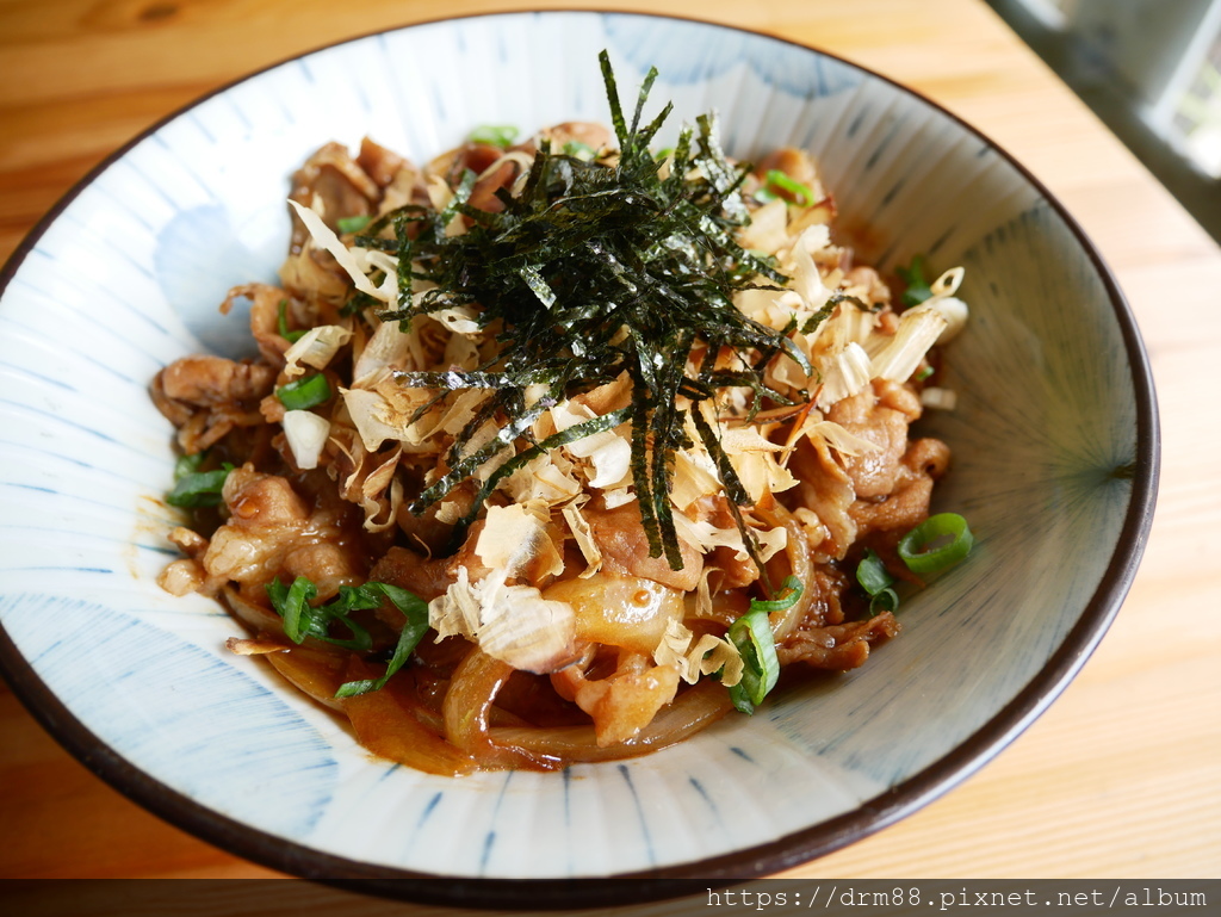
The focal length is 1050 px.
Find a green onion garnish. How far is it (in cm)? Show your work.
Location: (342, 615)
Edges: (267, 598), (420, 639)
Size in the image = √((420 - 267)² + (639 - 598)²) = 158 px
True size ≈ 2.8 cm
Depth = focal length · true size / size in the image = 1050 · 2.8 / 158 = 18.6 cm
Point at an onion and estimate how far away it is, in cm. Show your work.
Location: (646, 742)
Edges: (490, 739), (731, 707)
Size in the image = √((731 - 490)² + (739 - 707)²) = 243 px
True size ≈ 4.0 cm
Depth = focal length · true size / size in the image = 1050 · 4.0 / 243 = 17.3 cm
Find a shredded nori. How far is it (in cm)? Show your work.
Location: (599, 304)
Edges: (602, 55), (650, 553)
Size in the image = √((650 - 602)² + (553 - 55)²) = 500 px
True size ≈ 9.1 cm
Depth = focal length · true size / size in the image = 1050 · 9.1 / 500 = 19.1 cm
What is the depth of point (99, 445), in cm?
19.6
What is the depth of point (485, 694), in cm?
17.3
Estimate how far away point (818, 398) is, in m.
0.196
